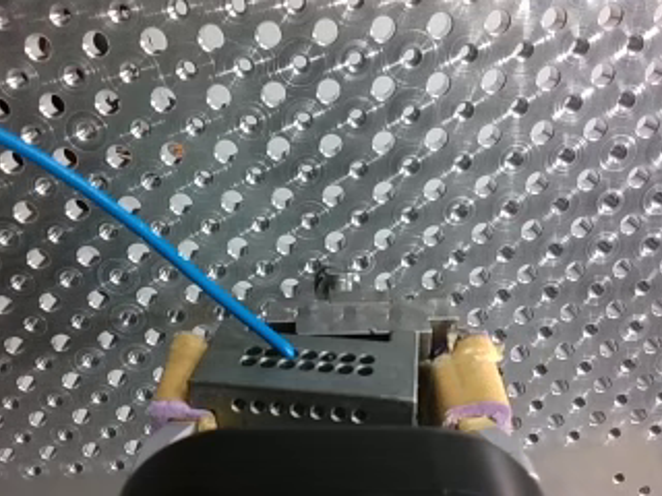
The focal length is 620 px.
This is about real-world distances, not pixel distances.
What distance is there between the point at column 87, row 118 and the point at column 303, row 207? A rough figure will do.
Answer: Close to 8cm.
What distance is there between the point at column 65, row 240 and the point at column 536, row 147? A rough figure will do.
Answer: Close to 19cm.
What distance is there between the point at column 607, row 184 and the point at column 61, row 360? A rough figure will do.
Answer: Close to 24cm.
is the point at column 87, row 118 closer than 10cm to the camera
Answer: No.
Camera-to-point at column 303, row 207 range? A rough figure will do.
Answer: Its depth is about 25cm.
What depth would a depth sensor at the camera report for the point at column 632, row 304? A rough figure will do.
Answer: I'd say 27cm.
Is the point at column 536, row 147 nearer than 60cm to the camera or not?
Answer: Yes.
